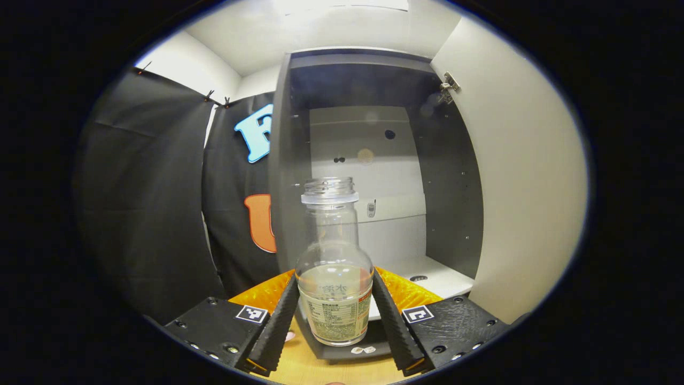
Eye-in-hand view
Operator: Please report the distance between the lens and the point at [462, 217].
Robot: 0.203 metres
Operator: What depth does the camera see the point at [376, 274] at?
Robot: 0.124 metres
Operator: does the camera sit more than 0.05 metres from the point at [327, 267]
True or false?
Robot: true
Operator: What is the depth value of the point at [431, 77]?
Robot: 0.195 metres
Operator: Camera distance of the point at [338, 320]?
Robot: 0.102 metres
Operator: In this photo, does the point at [448, 180] lie less than 0.35 metres from the point the shot was taken from? True or false?
Robot: true
Operator: Compute the depth of the point at [458, 129] in camera coordinates.
Robot: 0.183 metres
Operator: In three-dimensional space, how far apart are the point at [338, 320] and the point at [462, 217]?
Robot: 0.219 metres
